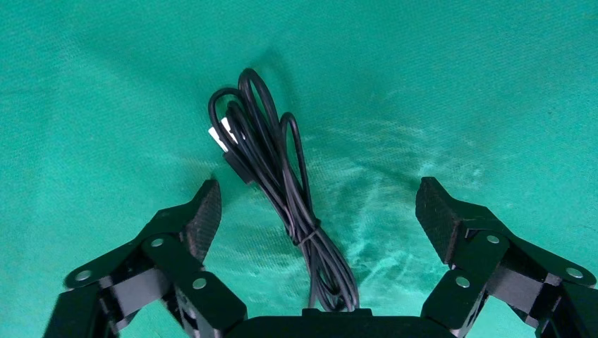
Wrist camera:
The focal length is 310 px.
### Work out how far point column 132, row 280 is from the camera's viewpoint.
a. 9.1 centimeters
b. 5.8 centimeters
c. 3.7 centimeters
a. 9.1 centimeters

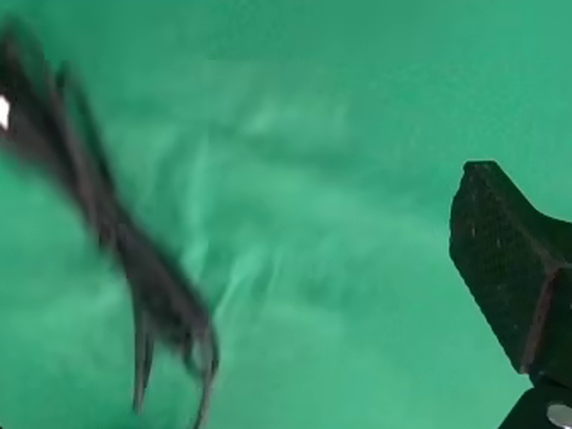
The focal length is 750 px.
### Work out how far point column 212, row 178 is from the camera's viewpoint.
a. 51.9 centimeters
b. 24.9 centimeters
b. 24.9 centimeters

